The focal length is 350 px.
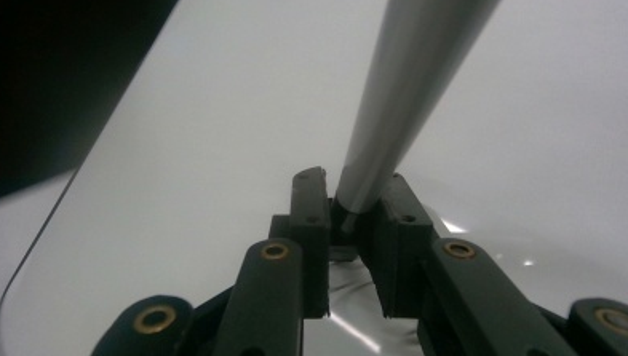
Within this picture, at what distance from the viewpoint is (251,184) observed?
0.192 meters

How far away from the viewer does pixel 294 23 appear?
212mm

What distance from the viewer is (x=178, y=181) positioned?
0.206m

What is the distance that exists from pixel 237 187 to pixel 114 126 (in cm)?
11.0

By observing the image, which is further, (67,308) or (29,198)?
(29,198)

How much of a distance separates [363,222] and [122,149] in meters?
0.196

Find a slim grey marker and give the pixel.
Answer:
(400,88)

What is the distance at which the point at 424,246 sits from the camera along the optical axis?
0.076 metres

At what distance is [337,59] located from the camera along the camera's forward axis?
0.647 feet

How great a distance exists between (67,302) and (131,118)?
119 millimetres

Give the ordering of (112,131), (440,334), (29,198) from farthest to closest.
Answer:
(29,198) → (112,131) → (440,334)

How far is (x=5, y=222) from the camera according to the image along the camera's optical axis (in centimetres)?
35.5

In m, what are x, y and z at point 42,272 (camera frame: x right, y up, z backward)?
(-0.173, -0.060, -0.220)

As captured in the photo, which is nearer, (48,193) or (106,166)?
(106,166)

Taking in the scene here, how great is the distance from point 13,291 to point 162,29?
0.663 feet

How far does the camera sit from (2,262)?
31.2cm

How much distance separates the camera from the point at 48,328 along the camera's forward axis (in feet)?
0.658

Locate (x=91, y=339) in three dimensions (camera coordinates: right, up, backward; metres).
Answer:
(-0.122, -0.089, -0.190)
